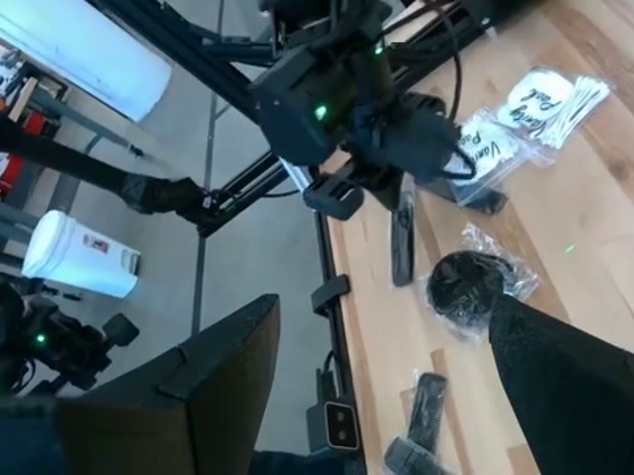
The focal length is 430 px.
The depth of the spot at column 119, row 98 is 396.8 centimetres.
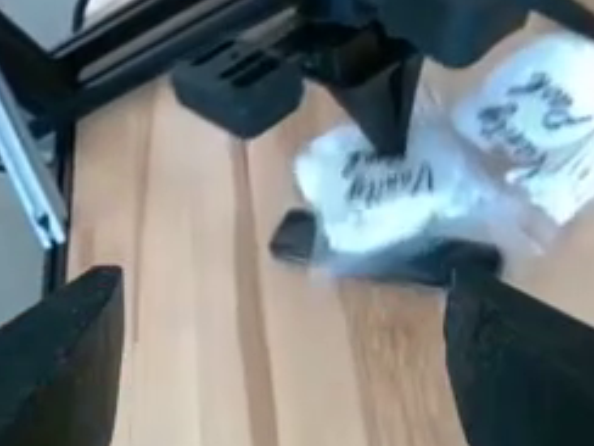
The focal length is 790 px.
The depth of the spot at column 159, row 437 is 41.4 centimetres.
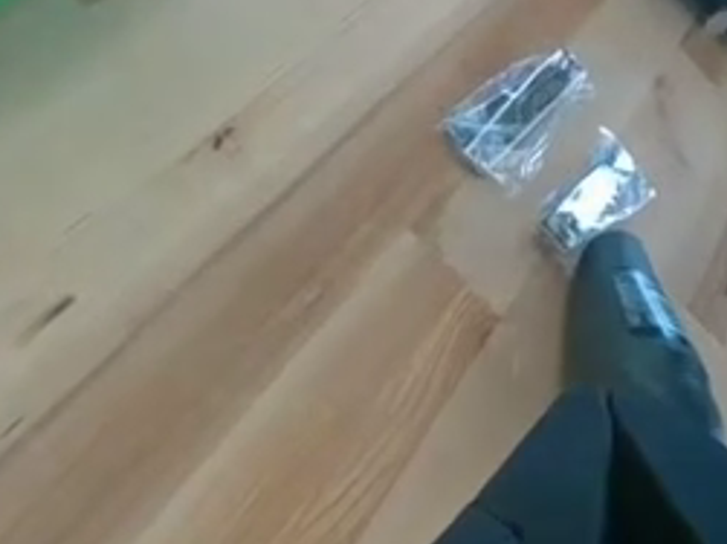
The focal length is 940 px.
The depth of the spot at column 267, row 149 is 29.5 centimetres.
